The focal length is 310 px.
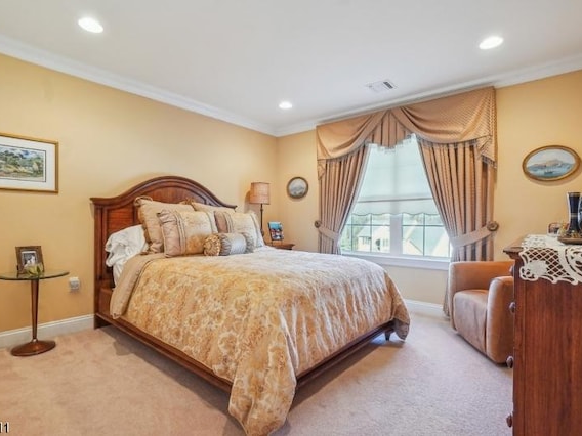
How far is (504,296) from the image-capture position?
2314 mm

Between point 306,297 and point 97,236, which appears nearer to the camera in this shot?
point 306,297

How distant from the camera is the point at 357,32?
243 cm

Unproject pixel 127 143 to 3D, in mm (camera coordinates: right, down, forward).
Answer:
(-1765, -801, 3300)

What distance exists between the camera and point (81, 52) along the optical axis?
8.85ft

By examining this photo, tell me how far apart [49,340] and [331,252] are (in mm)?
3208

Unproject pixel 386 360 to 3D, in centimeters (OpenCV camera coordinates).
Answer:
(75, 113, 246)

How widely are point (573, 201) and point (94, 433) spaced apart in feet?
8.09

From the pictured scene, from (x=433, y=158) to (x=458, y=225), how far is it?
2.65 feet

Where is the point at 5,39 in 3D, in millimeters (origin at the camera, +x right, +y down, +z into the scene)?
(-2322, -1453, 2464)

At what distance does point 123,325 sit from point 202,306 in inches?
47.7

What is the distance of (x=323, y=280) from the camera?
2.13m

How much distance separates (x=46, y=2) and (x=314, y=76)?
7.21 ft

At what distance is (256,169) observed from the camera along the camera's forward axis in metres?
4.78

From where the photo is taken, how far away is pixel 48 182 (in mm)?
2760

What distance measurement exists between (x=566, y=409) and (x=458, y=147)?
2845mm

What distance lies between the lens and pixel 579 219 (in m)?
1.27

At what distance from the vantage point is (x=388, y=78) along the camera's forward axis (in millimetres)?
3238

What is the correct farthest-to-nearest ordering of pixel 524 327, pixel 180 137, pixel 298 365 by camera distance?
pixel 180 137
pixel 298 365
pixel 524 327

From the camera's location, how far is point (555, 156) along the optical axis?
298 cm

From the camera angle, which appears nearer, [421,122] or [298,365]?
[298,365]

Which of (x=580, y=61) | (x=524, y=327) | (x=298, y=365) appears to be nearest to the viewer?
(x=524, y=327)
